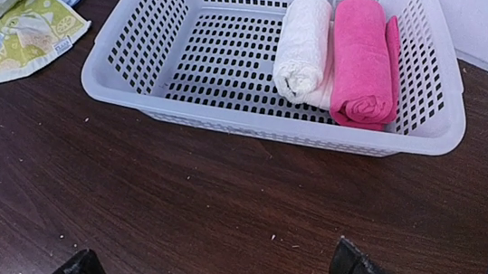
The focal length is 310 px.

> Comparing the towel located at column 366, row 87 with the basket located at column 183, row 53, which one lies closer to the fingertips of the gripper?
The towel.
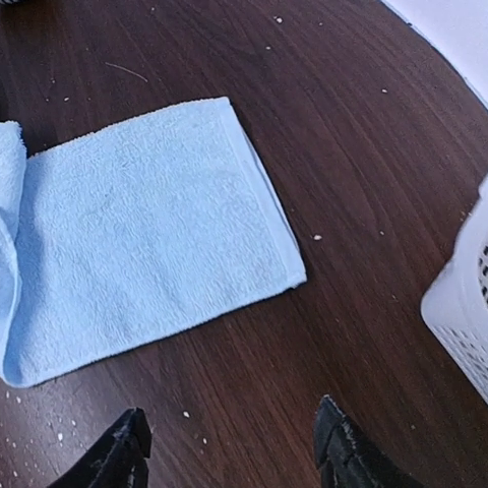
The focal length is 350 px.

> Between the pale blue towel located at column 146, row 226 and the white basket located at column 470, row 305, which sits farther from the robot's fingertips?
The pale blue towel.
